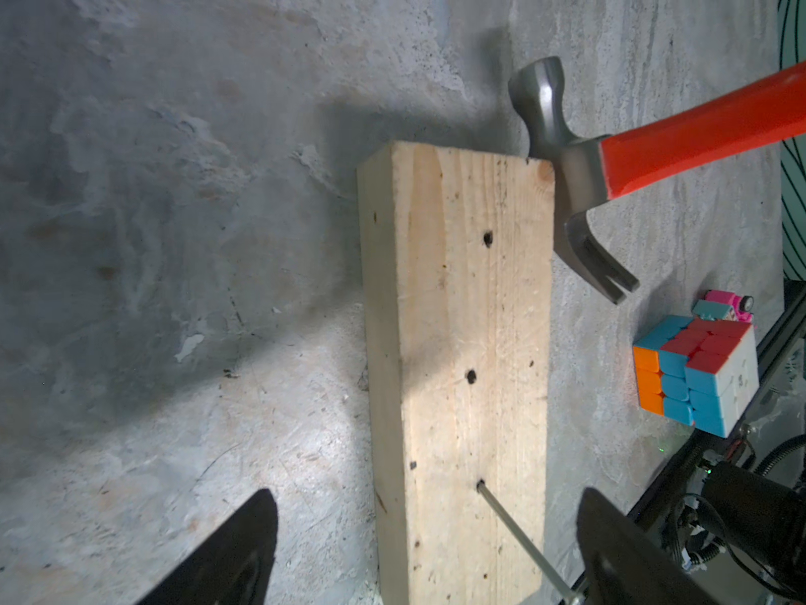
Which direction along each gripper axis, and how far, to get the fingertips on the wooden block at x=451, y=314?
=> 1.0 cm right, 2.7 cm up and 5.4 cm forward.
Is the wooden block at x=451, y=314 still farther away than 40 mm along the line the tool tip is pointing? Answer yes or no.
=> Yes.
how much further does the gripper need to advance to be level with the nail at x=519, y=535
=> 2.0 cm.
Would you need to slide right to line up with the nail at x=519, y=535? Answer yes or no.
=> Yes.
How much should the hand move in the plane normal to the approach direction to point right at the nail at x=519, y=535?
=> 3.7 cm right and 4.7 cm down.
